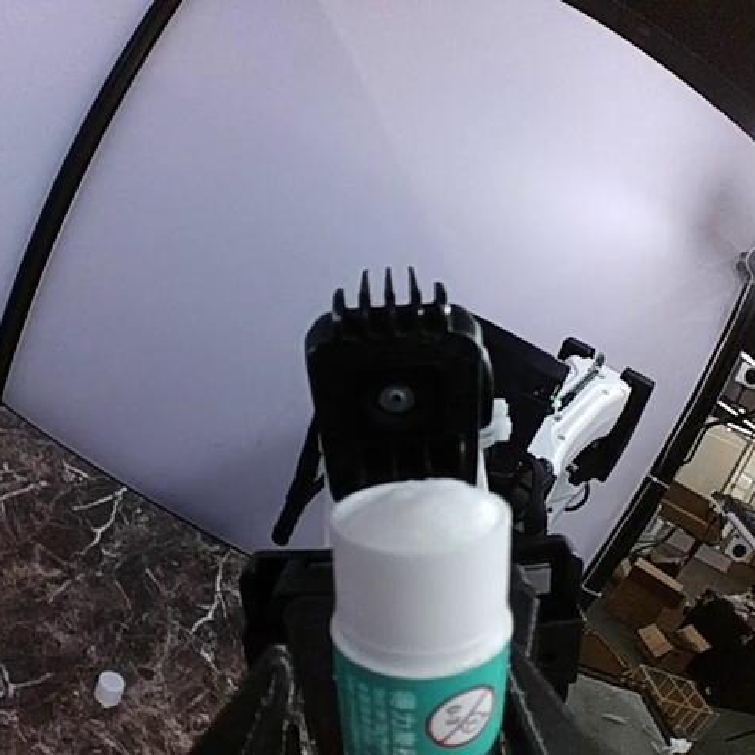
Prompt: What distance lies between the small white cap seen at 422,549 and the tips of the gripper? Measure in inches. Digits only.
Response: 2.1

